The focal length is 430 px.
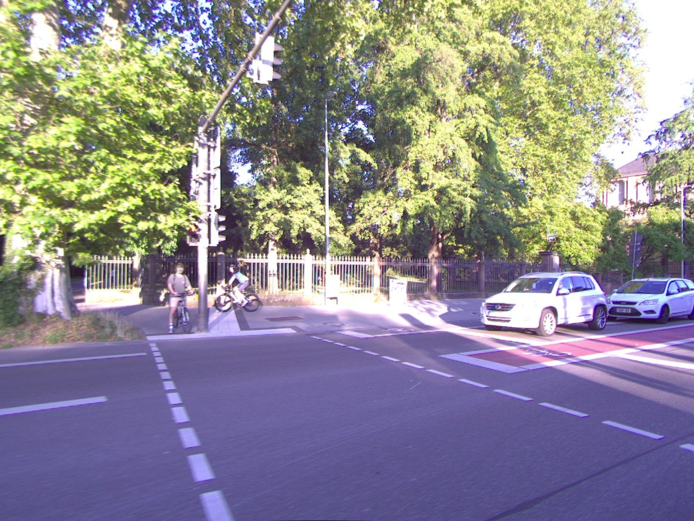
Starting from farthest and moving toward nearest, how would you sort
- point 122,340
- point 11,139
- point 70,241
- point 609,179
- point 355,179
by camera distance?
point 609,179 > point 355,179 > point 70,241 > point 11,139 > point 122,340

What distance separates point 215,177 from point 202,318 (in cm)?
367

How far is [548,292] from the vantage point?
11.8 m

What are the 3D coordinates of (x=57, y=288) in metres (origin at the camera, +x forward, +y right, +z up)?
(10.09, -7.10, -0.65)

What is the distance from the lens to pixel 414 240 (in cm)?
3874

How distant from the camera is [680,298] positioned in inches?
626

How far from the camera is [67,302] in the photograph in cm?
1045

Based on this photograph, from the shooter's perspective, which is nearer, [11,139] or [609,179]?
[11,139]

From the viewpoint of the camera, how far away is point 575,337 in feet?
34.5

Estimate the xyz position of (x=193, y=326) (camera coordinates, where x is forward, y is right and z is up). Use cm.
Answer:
(1159, -425, -177)

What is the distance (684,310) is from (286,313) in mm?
14594

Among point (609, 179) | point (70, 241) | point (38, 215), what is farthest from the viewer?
point (609, 179)

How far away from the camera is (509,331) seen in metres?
11.6

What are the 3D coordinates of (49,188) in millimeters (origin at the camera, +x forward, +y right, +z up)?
(8659, -6261, 1456)

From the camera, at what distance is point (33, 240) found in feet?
29.0

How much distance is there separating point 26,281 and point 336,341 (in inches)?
292

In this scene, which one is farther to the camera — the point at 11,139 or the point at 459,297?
the point at 459,297

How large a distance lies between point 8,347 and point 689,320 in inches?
748

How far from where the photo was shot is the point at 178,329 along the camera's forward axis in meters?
11.2

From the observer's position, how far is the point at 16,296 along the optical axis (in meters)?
9.41

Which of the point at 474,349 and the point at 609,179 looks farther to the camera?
the point at 609,179

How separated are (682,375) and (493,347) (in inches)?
122

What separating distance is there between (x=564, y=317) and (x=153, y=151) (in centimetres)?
1137
